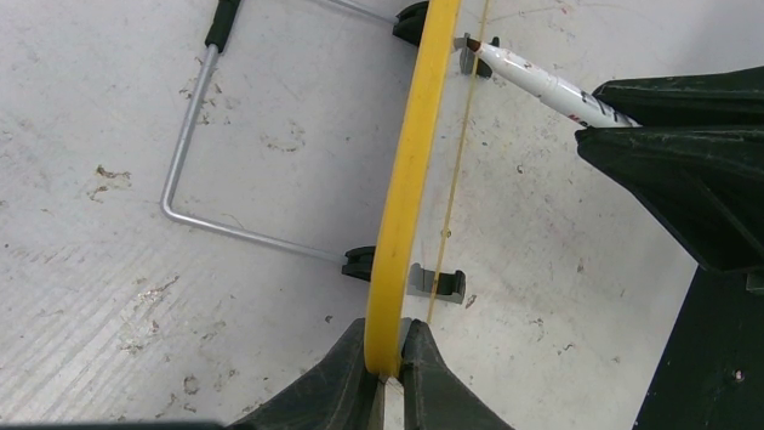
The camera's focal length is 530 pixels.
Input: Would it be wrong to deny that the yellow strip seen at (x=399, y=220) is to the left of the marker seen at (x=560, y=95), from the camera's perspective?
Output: yes
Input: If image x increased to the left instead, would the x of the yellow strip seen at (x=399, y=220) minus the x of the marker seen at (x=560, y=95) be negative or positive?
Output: positive
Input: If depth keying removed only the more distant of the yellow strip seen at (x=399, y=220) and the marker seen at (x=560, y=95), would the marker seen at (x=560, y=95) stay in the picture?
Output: no
